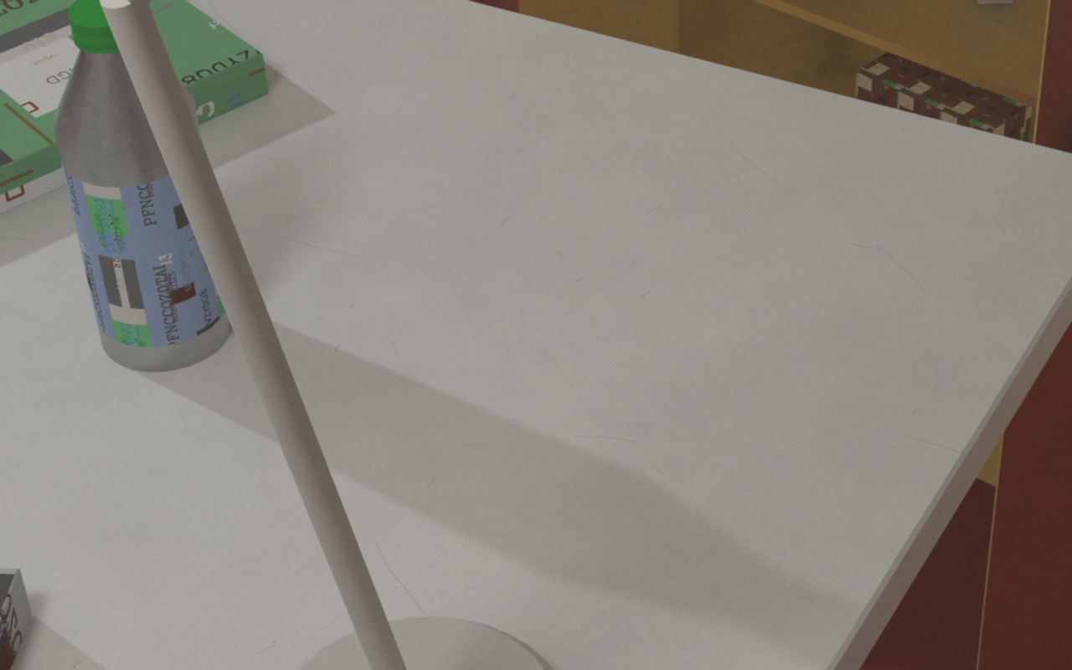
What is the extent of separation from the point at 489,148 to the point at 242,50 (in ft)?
0.489

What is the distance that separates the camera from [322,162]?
1.149m

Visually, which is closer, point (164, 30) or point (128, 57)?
point (128, 57)

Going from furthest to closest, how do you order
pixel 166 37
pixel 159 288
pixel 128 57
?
pixel 166 37
pixel 159 288
pixel 128 57

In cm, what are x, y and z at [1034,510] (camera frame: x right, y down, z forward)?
(39.4, 13.9, 175.5)

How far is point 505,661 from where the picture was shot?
2.777 feet

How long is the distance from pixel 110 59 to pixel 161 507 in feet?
0.629

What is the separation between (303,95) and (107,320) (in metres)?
0.236

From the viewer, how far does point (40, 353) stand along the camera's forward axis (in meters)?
1.037

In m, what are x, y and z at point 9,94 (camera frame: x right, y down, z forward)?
(-0.277, -0.127, 1.166)

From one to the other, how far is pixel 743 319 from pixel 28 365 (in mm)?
333

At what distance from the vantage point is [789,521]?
92.4 cm

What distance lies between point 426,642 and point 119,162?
0.831 ft

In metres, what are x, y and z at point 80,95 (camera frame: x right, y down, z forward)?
(-0.194, -0.102, 0.945)

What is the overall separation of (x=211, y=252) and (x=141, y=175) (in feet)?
1.037

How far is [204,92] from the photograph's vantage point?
1.174m

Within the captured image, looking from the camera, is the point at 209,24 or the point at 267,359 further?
the point at 209,24

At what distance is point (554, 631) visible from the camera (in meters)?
0.882

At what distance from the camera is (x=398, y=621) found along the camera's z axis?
2.839 feet

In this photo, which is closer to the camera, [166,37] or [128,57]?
[128,57]

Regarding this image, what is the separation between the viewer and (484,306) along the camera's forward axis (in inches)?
41.24

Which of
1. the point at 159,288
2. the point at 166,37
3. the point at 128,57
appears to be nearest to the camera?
the point at 128,57

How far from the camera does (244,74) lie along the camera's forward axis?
1.185 metres
